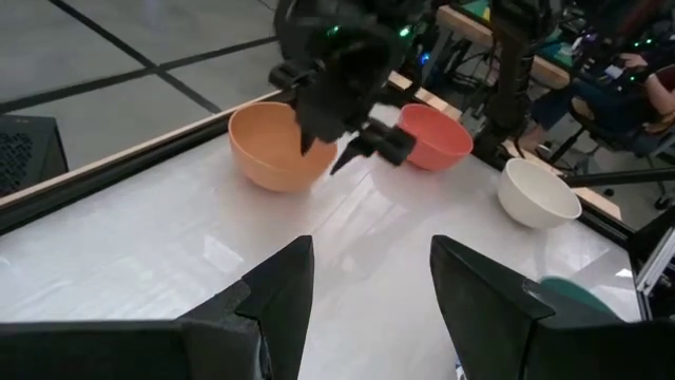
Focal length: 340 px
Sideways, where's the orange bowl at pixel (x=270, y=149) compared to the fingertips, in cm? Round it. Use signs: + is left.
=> 12
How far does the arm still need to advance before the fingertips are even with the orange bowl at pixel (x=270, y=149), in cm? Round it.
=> 42
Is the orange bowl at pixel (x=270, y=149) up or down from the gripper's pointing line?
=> down
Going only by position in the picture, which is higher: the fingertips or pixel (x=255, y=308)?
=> the fingertips
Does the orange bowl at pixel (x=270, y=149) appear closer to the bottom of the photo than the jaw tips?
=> no
